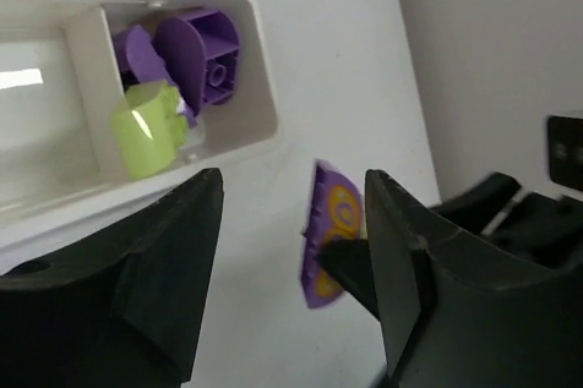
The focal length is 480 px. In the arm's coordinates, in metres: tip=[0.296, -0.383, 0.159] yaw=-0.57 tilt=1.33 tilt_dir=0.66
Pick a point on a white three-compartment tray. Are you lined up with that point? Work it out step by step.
White three-compartment tray: at (23, 88)
Going straight down, the gripper lands at: (129, 200)
Gap right in the image ≈ -0.028 m
Gap up in the image ≈ 0.056 m
Image right, in the arm's axes = (cos(yaw), sin(yaw)) = (cos(-0.57), sin(-0.57)) = (0.842, -0.540)
Image up, in the arm's axes = (-sin(yaw), cos(yaw)) = (0.540, 0.842)
Move = gap right × image right + gap up × image up = -0.028 × (0.842, -0.540) + 0.056 × (0.540, 0.842) = (0.007, 0.062) m
New position = tip + move = (0.296, -0.383) + (0.007, 0.062) = (0.303, -0.321) m
Length of the move = √(0.007² + 0.062²) = 0.062 m
Lined up (within 0.02 m)? 0.062 ≥ 0.02, so no
